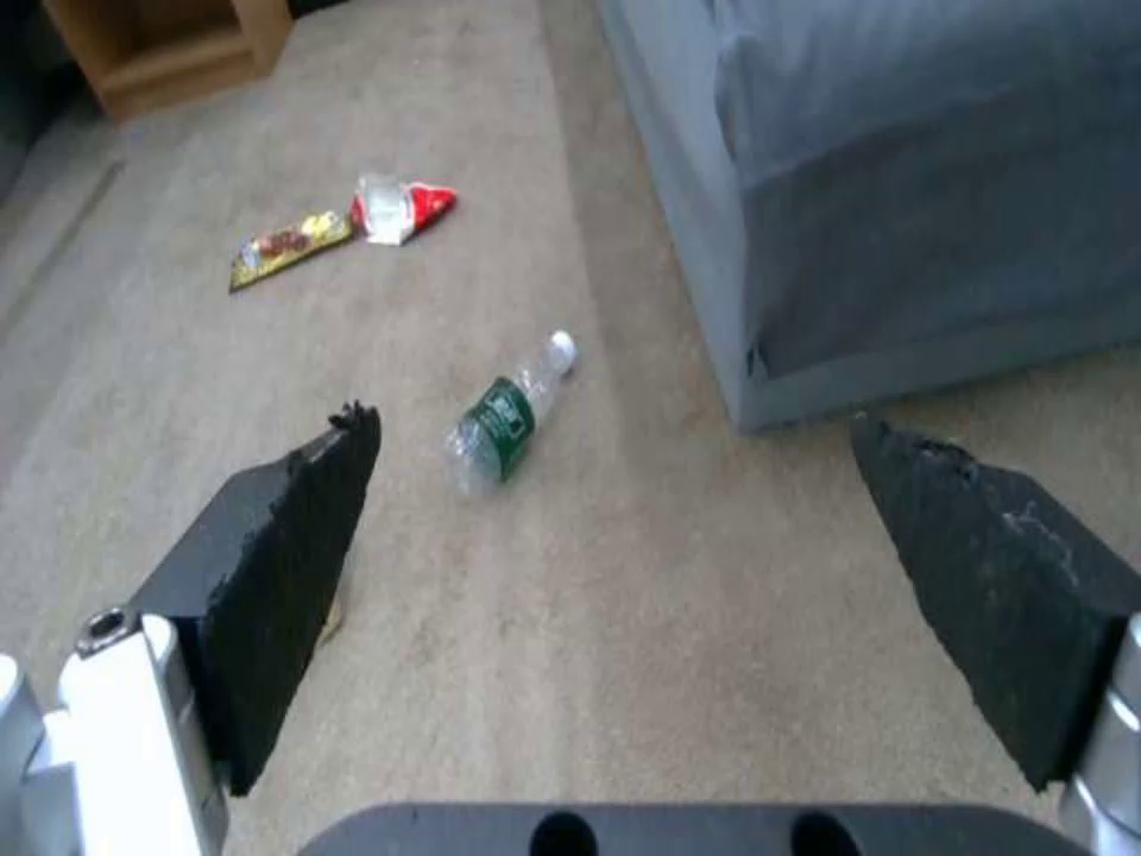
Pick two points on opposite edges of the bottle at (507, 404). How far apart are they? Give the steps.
Real span ≈ 6.1 cm
Opposite edges: (487, 390), (539, 427)
Span in pixels = √((539 − 487)² + (427 − 390)²) = 64 px
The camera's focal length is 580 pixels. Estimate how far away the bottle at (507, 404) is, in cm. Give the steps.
Depth = focal length × real span / span in pixels = 580 × 6.1 / 64 = 55.3 cm
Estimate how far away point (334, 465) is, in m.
0.091
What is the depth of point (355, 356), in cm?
76.2
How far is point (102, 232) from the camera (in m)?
1.100
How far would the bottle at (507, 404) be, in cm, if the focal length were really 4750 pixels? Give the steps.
Depth = focal length × real span / span in pixels = 4750 × 6.1 / 64 = 452.7 cm
